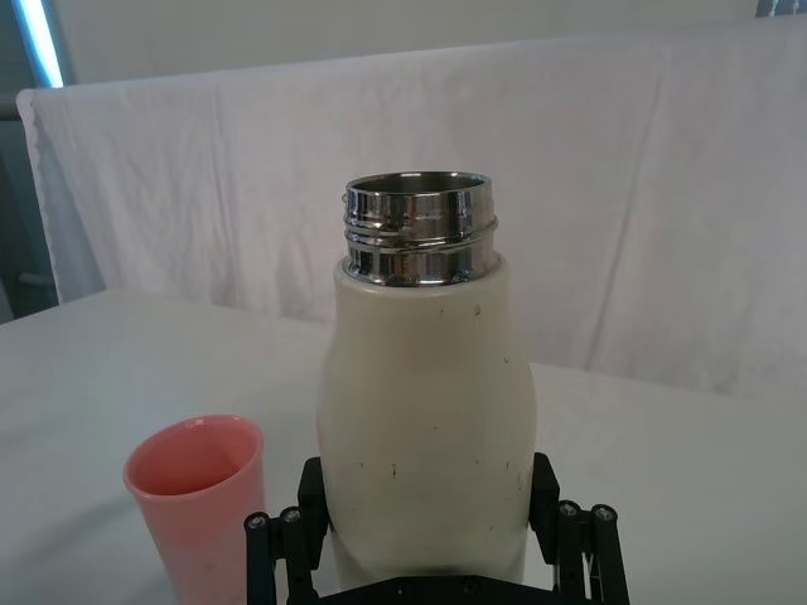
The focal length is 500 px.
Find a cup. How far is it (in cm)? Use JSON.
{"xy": [194, 475], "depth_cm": 28.3}
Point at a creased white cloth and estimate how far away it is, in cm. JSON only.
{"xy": [643, 156], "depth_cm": 45.5}
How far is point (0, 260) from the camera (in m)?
1.086
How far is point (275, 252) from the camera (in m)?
0.698
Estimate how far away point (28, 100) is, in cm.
82.8
